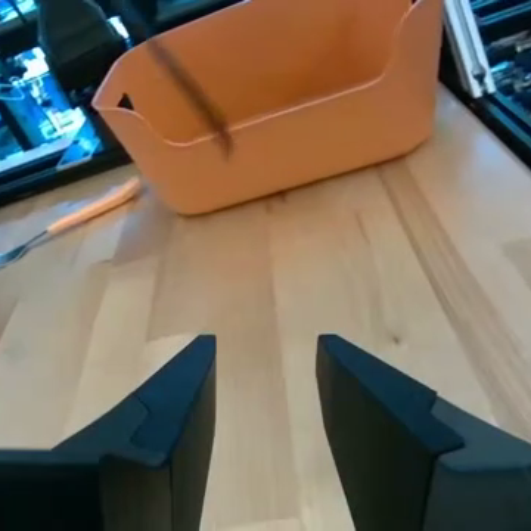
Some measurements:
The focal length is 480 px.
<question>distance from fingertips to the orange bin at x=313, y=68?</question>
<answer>about 43.3 cm</answer>
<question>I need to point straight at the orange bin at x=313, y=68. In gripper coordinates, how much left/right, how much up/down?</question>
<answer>right 8.0 cm, up 8.3 cm</answer>
